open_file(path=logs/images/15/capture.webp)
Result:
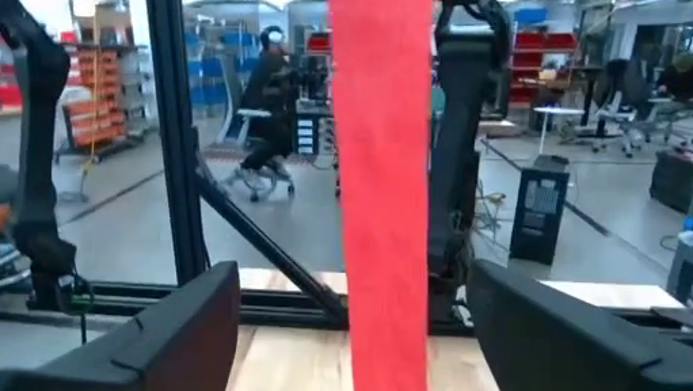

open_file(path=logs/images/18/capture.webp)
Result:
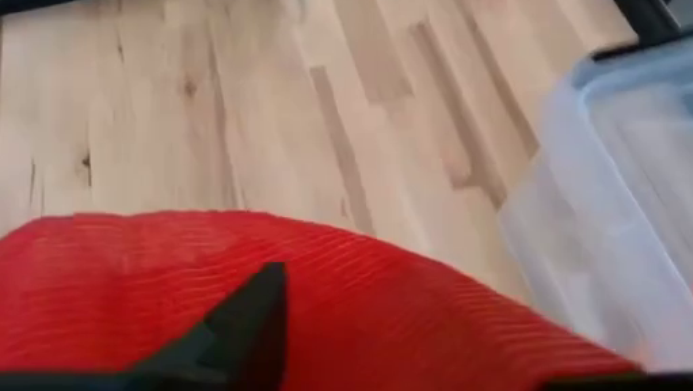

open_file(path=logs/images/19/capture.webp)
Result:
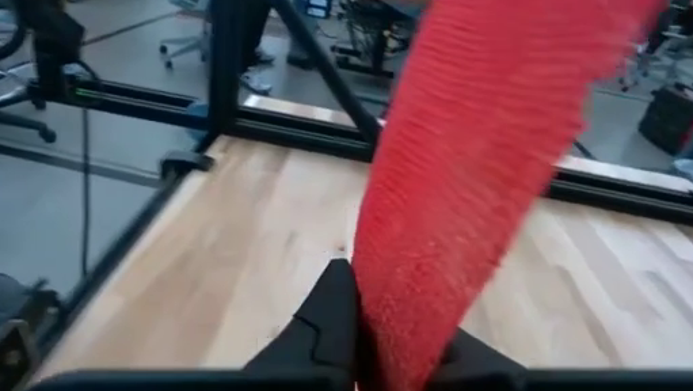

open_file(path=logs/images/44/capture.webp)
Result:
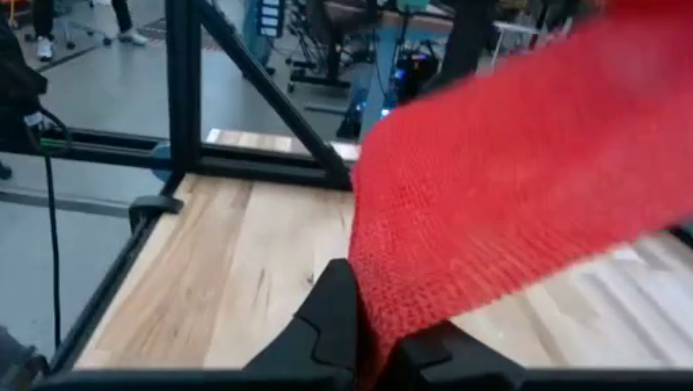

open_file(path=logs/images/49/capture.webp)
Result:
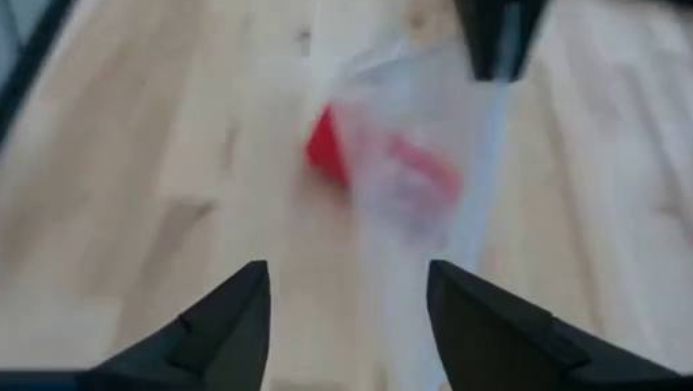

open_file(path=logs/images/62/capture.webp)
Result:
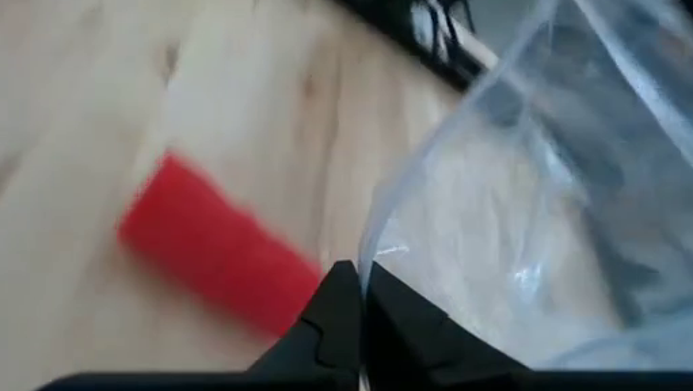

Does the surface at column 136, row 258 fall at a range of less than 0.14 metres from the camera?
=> No
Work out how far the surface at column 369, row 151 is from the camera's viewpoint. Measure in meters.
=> Approx. 0.37 metres
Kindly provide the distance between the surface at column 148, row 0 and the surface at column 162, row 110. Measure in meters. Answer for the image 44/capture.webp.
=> Approx. 2.92 metres
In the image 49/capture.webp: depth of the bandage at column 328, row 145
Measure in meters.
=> Approx. 0.30 metres
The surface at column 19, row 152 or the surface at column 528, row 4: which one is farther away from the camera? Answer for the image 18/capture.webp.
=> The surface at column 528, row 4
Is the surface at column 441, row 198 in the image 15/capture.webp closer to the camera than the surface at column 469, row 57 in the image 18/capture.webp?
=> No
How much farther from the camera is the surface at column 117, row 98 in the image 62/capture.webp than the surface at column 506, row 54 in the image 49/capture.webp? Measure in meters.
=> 0.12 metres
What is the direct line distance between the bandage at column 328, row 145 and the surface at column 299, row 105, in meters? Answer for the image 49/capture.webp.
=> Approx. 0.06 metres
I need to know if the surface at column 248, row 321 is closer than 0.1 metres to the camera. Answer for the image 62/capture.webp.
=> No
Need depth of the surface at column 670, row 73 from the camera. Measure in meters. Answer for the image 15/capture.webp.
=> Approx. 4.45 metres
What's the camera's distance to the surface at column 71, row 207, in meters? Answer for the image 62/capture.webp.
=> Approx. 0.20 metres
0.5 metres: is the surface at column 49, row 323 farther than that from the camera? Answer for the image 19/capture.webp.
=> No
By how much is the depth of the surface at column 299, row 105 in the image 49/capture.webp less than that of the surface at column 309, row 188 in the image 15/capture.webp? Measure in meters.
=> 3.25 metres
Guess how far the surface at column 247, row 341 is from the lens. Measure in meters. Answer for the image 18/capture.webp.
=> Approx. 0.06 metres
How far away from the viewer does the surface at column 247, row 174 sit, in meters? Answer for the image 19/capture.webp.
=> Approx. 0.51 metres
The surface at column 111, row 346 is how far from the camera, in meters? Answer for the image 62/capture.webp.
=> Approx. 0.18 metres
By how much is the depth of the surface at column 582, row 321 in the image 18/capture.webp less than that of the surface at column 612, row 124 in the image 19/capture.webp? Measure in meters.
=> 3.42 metres
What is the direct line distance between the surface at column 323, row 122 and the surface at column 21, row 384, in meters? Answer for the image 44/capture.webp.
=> Approx. 2.64 metres
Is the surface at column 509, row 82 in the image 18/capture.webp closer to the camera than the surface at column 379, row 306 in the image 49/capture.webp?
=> No
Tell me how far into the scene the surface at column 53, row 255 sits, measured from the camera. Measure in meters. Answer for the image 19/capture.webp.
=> Approx. 1.25 metres
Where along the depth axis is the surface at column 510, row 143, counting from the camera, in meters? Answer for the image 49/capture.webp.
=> Approx. 0.38 metres
